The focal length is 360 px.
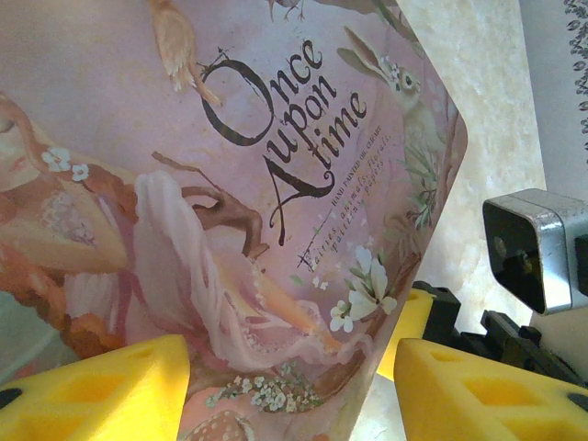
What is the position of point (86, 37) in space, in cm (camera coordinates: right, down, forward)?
(-4.9, -4.5, 8.7)

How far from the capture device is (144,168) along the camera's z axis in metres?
0.093

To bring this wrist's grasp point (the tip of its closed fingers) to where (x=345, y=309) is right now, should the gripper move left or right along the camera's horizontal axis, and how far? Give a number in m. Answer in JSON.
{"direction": "right", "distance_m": 0.021}

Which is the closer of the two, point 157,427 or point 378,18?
point 157,427

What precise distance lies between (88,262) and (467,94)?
1.391ft

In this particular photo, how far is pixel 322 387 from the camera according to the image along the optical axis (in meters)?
0.126

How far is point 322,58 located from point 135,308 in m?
0.109

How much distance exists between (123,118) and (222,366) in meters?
0.072

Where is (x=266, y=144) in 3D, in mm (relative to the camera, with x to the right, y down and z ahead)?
(-7, -26, 118)

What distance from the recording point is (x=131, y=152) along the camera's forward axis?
0.092 meters

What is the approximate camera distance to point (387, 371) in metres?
0.204

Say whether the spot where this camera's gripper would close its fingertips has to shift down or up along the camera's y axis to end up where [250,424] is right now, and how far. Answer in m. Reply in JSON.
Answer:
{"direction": "down", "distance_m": 0.026}

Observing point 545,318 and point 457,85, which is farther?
point 457,85

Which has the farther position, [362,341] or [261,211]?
[362,341]

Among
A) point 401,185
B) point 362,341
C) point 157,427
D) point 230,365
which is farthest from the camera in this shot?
point 401,185

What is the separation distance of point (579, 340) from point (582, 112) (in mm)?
545

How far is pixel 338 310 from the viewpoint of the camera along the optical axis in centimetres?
13.4

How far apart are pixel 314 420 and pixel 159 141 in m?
0.102

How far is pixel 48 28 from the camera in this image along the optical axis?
0.082 meters

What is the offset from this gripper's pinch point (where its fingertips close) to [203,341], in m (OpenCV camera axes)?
(-0.024, -0.002, 0.006)

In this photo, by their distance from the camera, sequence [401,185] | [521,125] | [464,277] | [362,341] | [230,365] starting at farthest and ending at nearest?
[521,125] → [464,277] → [401,185] → [362,341] → [230,365]

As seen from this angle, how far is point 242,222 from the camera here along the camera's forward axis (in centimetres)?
11.1

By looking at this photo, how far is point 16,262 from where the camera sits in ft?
0.247

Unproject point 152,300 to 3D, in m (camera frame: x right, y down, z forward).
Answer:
(-0.034, 0.020, 0.092)

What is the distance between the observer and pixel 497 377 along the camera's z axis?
7.1cm

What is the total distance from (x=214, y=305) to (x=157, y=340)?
20 mm

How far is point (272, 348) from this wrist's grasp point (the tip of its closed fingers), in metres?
0.022
